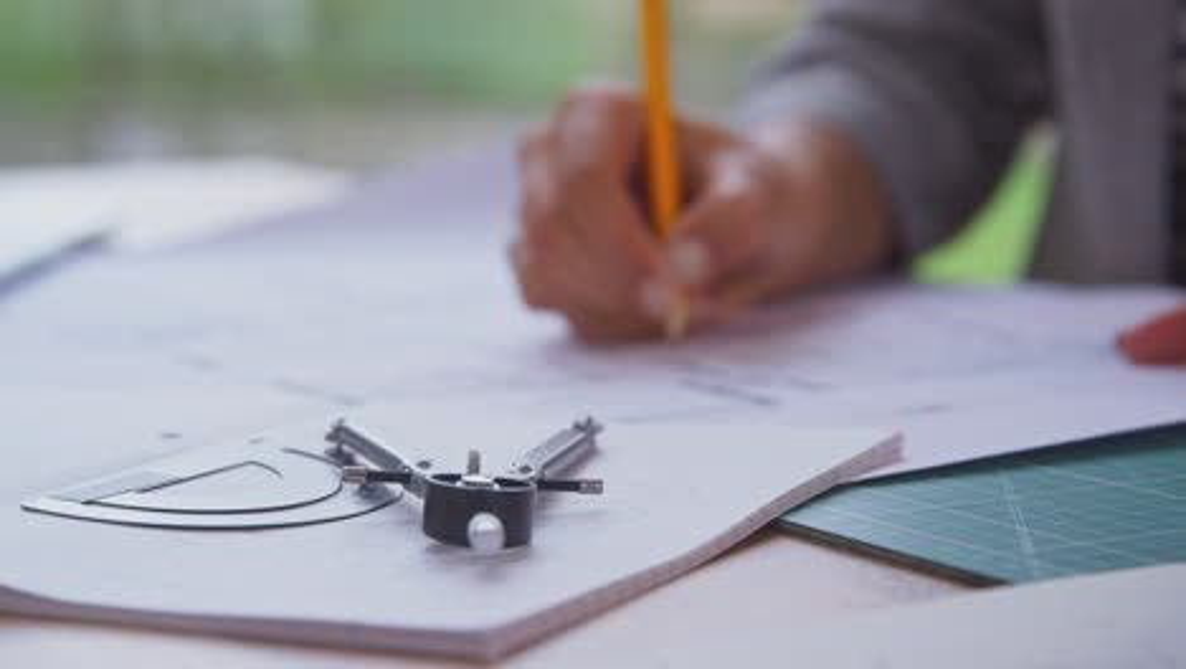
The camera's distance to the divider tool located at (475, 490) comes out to twenty inches.
